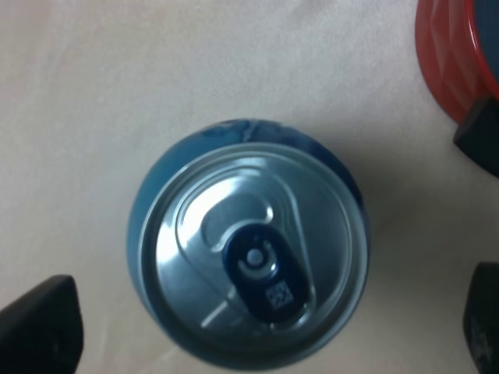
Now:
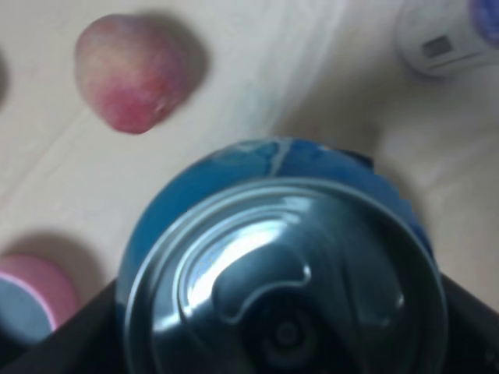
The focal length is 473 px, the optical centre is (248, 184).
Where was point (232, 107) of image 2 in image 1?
out of view
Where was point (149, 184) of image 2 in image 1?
out of view
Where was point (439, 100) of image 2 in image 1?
out of view
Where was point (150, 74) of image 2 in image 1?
out of view
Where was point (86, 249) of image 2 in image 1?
out of view
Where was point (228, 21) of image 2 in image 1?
out of view
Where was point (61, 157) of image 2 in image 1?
out of view
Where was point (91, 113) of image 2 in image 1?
out of view
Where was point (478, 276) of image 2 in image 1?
out of view
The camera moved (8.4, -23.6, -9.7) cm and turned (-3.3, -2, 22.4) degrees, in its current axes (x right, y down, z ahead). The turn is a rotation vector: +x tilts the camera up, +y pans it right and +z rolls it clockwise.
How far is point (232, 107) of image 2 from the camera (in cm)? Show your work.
Same point in image 1: out of view, so can't triangulate
Depth ≈ 35.5 cm
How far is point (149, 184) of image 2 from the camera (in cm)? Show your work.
Same point in image 1: out of view, so can't triangulate
Depth ≈ 35.7 cm
